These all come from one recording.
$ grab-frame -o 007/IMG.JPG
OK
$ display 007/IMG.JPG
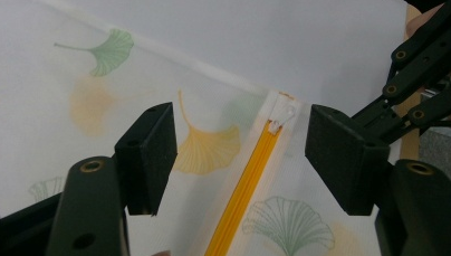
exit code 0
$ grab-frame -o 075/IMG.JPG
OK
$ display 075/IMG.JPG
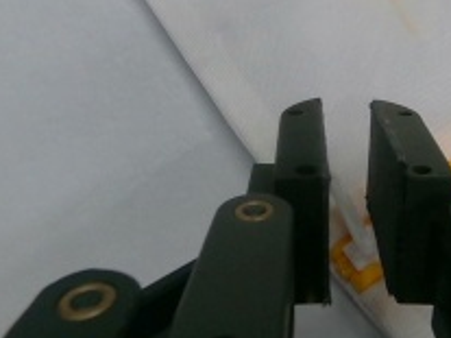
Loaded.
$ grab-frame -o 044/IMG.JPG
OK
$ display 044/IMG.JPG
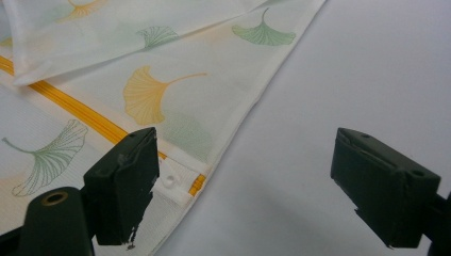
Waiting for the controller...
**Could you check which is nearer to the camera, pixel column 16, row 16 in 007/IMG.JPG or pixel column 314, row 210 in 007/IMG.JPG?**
pixel column 314, row 210 in 007/IMG.JPG

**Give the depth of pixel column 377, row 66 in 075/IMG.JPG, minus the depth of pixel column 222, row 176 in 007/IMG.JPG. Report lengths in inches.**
-0.8 inches

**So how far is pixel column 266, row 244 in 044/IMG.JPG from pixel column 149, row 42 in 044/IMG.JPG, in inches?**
7.4 inches

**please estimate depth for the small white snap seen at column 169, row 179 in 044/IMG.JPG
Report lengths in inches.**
5.4 inches

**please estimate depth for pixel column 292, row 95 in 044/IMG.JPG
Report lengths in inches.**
6.7 inches

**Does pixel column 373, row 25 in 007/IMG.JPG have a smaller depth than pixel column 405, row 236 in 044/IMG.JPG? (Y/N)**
N

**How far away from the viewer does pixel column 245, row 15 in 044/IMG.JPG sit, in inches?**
8.9 inches

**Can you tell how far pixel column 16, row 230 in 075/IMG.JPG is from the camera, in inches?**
5.0 inches

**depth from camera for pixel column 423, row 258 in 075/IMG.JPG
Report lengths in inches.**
3.0 inches

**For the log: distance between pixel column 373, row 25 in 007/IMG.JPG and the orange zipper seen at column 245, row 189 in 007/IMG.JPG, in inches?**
9.4 inches

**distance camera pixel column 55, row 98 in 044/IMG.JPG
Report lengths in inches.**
7.0 inches

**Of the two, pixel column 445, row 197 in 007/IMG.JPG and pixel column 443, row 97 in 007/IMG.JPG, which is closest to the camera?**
pixel column 445, row 197 in 007/IMG.JPG

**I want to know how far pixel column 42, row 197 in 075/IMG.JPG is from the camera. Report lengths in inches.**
5.1 inches

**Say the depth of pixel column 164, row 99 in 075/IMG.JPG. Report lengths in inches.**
5.5 inches

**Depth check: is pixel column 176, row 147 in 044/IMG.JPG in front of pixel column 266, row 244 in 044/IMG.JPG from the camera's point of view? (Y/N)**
N

